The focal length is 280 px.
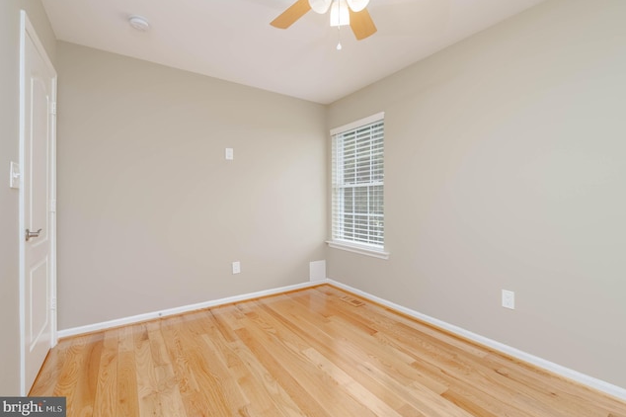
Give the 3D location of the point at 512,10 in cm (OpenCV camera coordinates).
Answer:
(144, -143, 198)

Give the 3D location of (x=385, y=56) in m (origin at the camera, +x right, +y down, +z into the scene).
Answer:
(0.69, -1.44, 2.61)

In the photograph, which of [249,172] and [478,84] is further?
[249,172]

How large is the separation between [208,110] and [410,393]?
3115mm

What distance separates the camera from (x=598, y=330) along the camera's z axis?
171 centimetres

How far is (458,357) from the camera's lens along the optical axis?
2.06m

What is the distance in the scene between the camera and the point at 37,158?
6.08 feet

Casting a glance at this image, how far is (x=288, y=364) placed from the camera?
199 cm

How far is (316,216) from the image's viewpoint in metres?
3.87

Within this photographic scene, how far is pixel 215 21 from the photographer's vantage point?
211cm

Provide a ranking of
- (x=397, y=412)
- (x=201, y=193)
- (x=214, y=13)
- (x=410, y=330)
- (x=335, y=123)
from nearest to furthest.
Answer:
(x=397, y=412), (x=214, y=13), (x=410, y=330), (x=201, y=193), (x=335, y=123)

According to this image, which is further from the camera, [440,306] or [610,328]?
[440,306]

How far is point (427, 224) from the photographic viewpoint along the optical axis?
266 centimetres

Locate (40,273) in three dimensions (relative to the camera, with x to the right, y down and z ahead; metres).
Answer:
(-1.91, 0.45, 1.95)

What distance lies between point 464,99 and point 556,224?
1195 millimetres

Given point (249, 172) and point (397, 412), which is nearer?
point (397, 412)

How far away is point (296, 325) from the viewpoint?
2.62m

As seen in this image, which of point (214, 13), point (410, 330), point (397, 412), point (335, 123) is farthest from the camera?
point (335, 123)

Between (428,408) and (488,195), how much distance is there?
5.21 feet

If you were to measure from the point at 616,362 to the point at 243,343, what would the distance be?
2.49 metres

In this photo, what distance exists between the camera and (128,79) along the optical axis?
262 centimetres

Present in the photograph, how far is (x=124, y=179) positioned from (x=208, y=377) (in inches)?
76.3

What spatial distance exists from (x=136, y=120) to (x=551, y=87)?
3.41 metres
